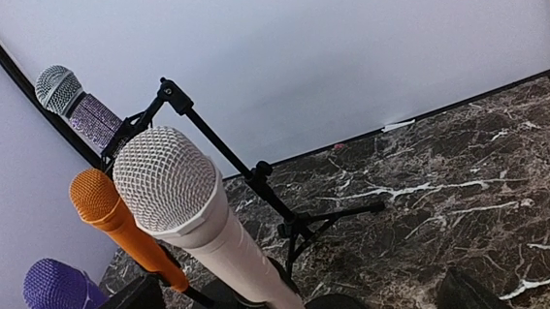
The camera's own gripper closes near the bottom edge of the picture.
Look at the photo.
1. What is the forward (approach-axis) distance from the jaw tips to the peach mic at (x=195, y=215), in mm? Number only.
45
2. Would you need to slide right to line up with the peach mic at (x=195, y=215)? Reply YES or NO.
NO
